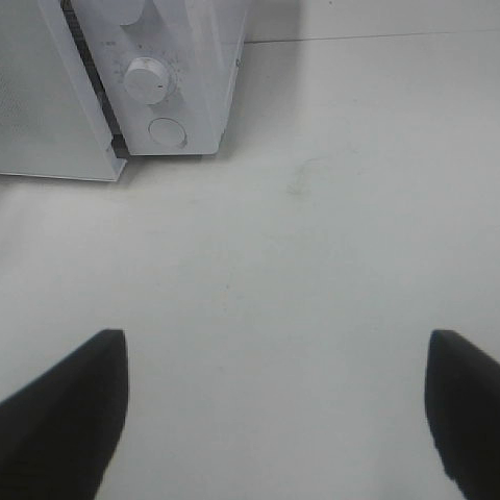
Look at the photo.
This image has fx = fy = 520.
Determine the lateral and vertical displacement of the end effector required to align it with the microwave at (64,88) in the gripper frame. Answer in cm.
left by 17.8 and up by 2.5

How far to go forward till I'm level with the microwave at (64,88), in cm?
37.1

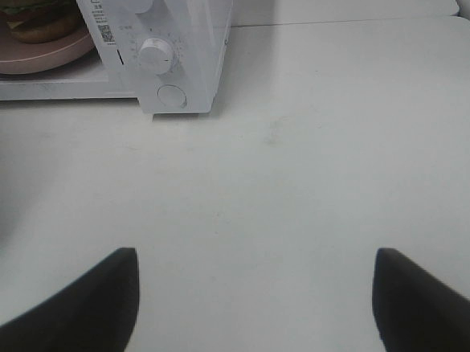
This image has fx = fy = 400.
Determine the lateral and vertical displacement of the end effector required to align it with the microwave at (149,47) in the gripper frame. Answer in cm.
left by 11.2 and up by 4.1

How far to go forward till I'm level with the microwave at (149,47), in cm?
36.6

